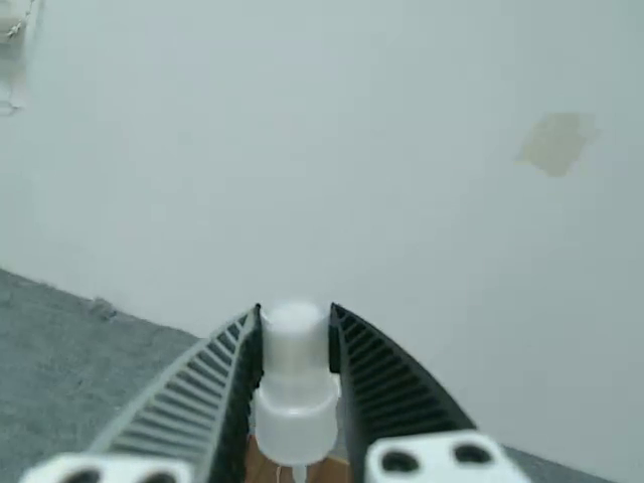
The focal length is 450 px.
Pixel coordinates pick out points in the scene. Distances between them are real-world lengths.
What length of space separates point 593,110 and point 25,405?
619 millimetres

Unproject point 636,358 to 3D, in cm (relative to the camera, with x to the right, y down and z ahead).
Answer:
(38.3, 13.7, 54.9)

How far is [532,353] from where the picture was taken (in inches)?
22.25

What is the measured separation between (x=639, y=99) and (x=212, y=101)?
0.435m

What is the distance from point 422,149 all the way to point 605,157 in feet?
0.610

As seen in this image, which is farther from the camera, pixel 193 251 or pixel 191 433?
pixel 193 251

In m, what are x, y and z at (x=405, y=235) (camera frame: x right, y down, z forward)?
(0.099, -0.011, 0.529)

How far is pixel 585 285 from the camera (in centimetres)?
52.4

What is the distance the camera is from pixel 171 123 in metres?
0.513

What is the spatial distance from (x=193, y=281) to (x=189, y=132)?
0.190m

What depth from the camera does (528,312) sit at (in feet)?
1.793

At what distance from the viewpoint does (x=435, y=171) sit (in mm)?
498

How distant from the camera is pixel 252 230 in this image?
0.549m

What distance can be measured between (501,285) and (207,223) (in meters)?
0.360

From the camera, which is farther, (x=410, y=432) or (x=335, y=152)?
(x=335, y=152)

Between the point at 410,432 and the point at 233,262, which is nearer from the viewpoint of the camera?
the point at 410,432

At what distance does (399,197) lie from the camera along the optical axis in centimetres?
51.4

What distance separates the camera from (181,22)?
18.84 inches

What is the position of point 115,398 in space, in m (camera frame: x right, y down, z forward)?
(-0.209, 0.156, 0.463)

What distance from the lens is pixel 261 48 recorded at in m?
0.478

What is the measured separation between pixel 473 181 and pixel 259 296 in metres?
0.296
